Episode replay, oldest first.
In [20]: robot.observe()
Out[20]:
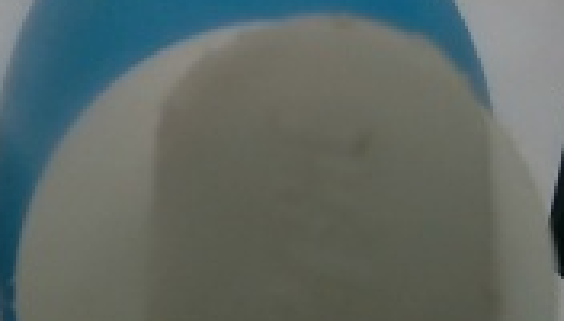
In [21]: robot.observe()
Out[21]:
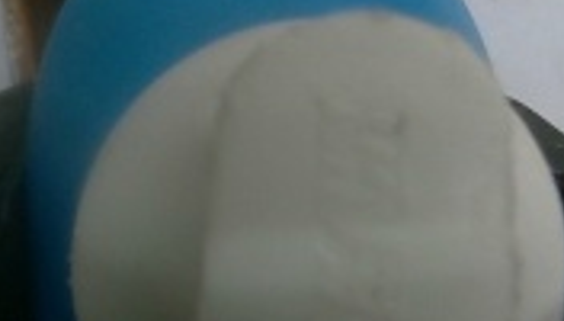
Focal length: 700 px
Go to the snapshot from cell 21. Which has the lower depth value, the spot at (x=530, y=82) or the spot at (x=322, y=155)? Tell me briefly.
It looks like the spot at (x=322, y=155) is nearer.
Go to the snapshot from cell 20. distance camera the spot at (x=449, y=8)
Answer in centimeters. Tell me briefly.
The depth is 22.9 centimetres.
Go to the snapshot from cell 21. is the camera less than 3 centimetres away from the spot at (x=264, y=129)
No
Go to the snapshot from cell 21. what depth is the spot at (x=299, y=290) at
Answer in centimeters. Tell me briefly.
The camera is 5.6 centimetres from the spot at (x=299, y=290).
